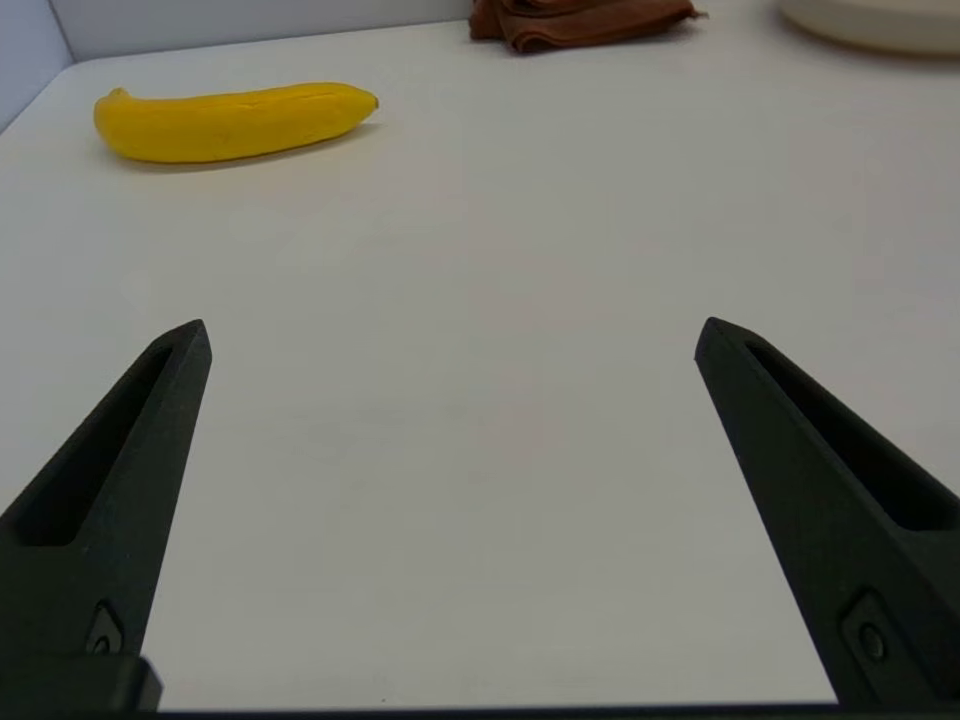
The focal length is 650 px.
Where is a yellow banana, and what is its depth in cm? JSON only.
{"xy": [210, 128], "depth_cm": 38.5}
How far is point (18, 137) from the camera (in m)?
0.466
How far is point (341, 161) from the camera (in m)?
0.388
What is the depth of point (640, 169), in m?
0.349
